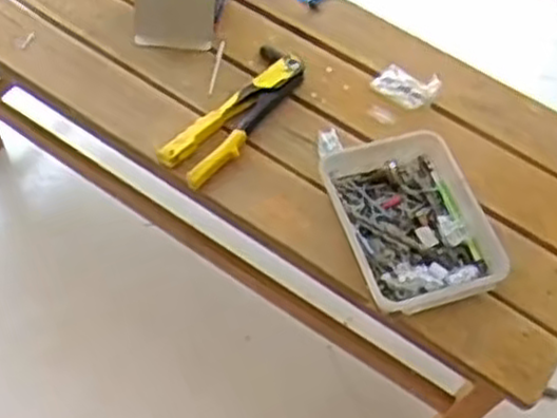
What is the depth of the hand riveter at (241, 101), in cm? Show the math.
Endpoints: (302, 62), (186, 180)
Actual span ≈ 22.5 cm
Span in the image = √((302 − 186)² + (180 − 62)²) = 165 px
Focal length ≈ 790 px
Distance from the camera = focal length × actual span / span in the image = 790 × 22.5 / 165 = 107.7 cm
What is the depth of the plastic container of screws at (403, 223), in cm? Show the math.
Endpoints: (382, 139), (453, 302)
Actual span ≈ 22.1 cm
Span in the image = √((453 − 382)² + (302 − 139)²) = 178 px
Distance from the camera = focal length × actual span / span in the image = 790 × 22.1 / 178 = 98.1 cm
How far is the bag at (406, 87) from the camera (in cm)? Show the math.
Endpoints: (372, 79), (437, 94)
Actual span ≈ 9.4 cm
Span in the image = √((437 − 372)² + (94 − 79)²) = 67 px
Distance from the camera = focal length × actual span / span in the image = 790 × 9.4 / 67 = 110.8 cm
